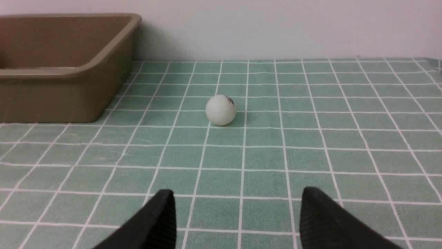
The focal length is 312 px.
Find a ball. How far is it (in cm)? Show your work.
Position in the image: (221, 110)
Edges: (214, 95), (226, 125)
Span in pixels = sqrt((226 - 214)^2 + (125 - 95)^2) = 32 px
Physical span: about 4.2 cm
Depth = focal length * physical span / span in pixels = 312 * 4.2 / 32 = 41.0 cm
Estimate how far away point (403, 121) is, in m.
0.411
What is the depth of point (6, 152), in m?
0.391
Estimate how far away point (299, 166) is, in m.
0.351
